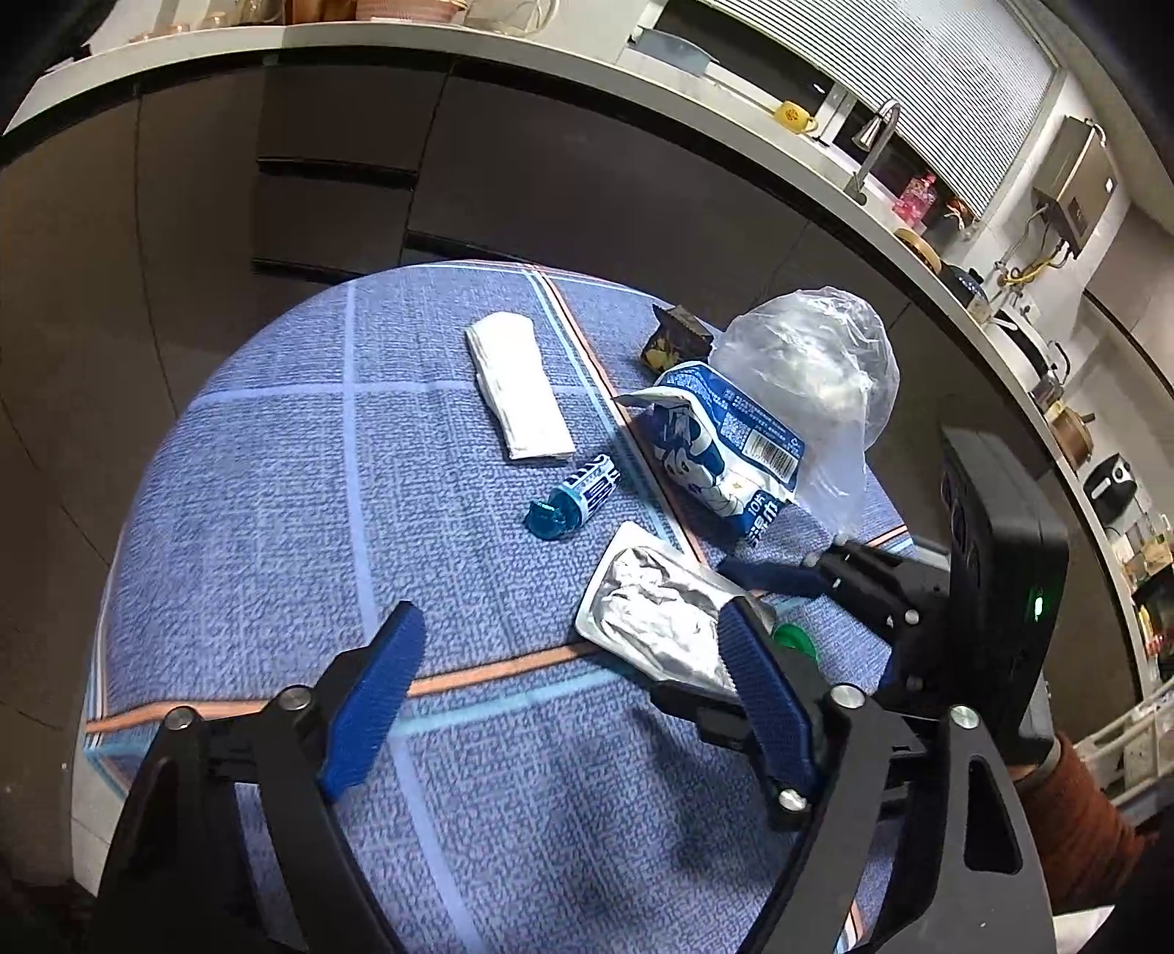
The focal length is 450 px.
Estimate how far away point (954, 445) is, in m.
0.13
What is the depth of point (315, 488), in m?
0.17
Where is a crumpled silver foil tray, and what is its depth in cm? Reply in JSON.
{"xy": [657, 617], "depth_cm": 19.0}
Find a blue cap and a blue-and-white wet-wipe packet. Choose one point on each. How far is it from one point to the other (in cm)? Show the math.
Blue cap: at (546, 520), depth ≈ 20.3 cm
Blue-and-white wet-wipe packet: at (723, 456), depth ≈ 23.4 cm
Gap across the image ≈ 9.9 cm
Depth gap = 23.4 - 20.3 = 3.1 cm
Distance = sqrt(gap across the image^2 + depth gap^2) = sqrt(9.9^2 + 3.1^2) = 10.4 cm
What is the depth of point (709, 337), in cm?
29.7
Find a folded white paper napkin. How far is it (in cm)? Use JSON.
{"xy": [519, 397], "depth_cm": 24.0}
